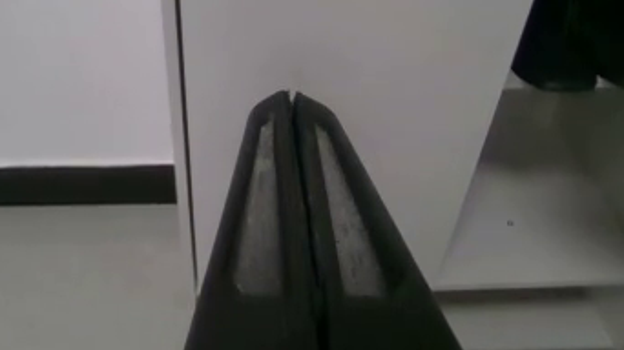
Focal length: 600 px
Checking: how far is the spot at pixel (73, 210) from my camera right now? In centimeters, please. 86.6
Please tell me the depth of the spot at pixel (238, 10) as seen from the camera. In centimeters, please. 39.9
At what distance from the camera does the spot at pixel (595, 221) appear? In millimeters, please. 759
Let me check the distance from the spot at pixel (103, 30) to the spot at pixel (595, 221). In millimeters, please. 633
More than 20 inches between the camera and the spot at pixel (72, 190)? yes
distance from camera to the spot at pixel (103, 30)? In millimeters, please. 699
